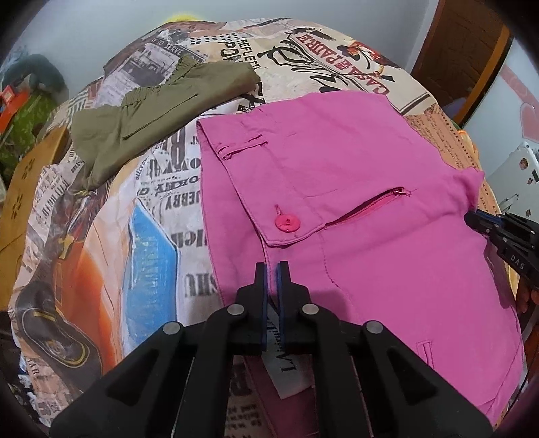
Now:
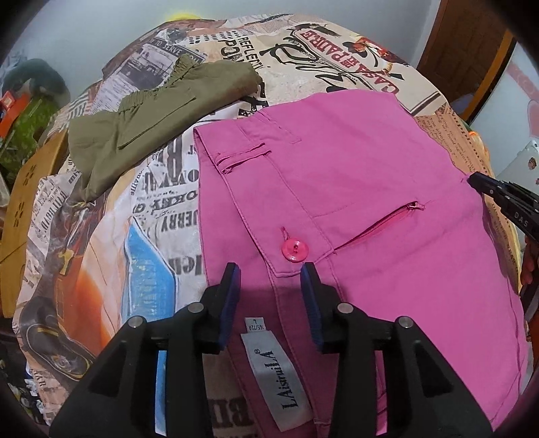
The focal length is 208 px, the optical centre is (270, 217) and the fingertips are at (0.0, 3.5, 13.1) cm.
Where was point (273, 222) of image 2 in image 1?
[268, 201]
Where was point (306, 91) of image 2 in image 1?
[301, 90]
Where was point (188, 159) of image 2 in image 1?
[190, 148]
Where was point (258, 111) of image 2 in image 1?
[256, 107]
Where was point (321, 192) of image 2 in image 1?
[313, 177]
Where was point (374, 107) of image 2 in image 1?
[364, 106]
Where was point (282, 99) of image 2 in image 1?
[278, 97]
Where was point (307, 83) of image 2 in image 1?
[302, 83]
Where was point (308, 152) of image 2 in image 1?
[302, 143]
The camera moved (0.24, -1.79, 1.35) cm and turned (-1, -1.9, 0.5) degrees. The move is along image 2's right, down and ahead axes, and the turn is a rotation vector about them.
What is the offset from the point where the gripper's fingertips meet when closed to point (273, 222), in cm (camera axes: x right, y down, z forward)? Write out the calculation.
In image 1: (268, 201)
Lens distortion: small
Without the rotation = (268, 201) rotated by (1, 1.9, -0.5) degrees = (275, 197)
Parallax in y = 197 - 222 = -25 px
Pixels from centre = 197 - 217 = -20 px
Depth = (focal length × move down - pixels from centre × move ahead) / parallax = (208 × (-1.79) - (-20) × 1.35) / (-25) = (-372.32 - (-27)) / (-25) = -345.32 / (-25) = 13.8 cm
Right of the camera = (x - centre x) × depth / focal length = (273 - 270) × 13.8 / 208 = 0.2 cm
Down from the camera = (y - centre y) × depth / focal length = (222 - 217) × 13.8 / 208 = 0.3 cm
From the fingertips = (right, down, depth) - fingertips = (0.2, 0.3, 13.8) - (0.0, 3.5, 13.1) = (0.2, -3.2, 0.7) cm
If I closed now, would that point be between the fingertips? no
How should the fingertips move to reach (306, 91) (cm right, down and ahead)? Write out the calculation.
In image 1: (301, 90)
Lens distortion: too large to triangulate
Depth by eye ≈ 23.9 cm
Right of the camera ≈ 4.8 cm
Down from the camera ≈ -16.9 cm
From the fingertips = (right, down, depth) - fingertips = (4.8, -16.9, 23.9) - (0.0, 3.5, 13.1) = (4.8, -20.4, 10.8) cm
If I closed now, would that point be between the fingertips? no
